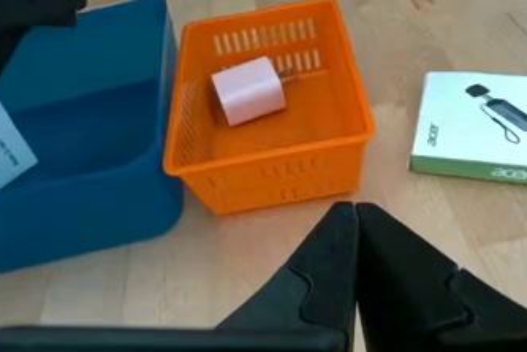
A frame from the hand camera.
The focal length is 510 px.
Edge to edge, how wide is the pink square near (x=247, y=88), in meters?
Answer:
The true width of the pink square near (x=247, y=88) is 0.046 m.
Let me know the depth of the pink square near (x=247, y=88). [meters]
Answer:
The pink square near (x=247, y=88) is at a depth of 0.354 m.
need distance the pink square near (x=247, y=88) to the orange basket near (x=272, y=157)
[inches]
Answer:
distance from the pink square near (x=247, y=88) to the orange basket near (x=272, y=157) is roughly 3.9 in
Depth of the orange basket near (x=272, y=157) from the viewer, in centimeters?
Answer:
Looking through the camera, the orange basket near (x=272, y=157) is about 26.9 cm away.
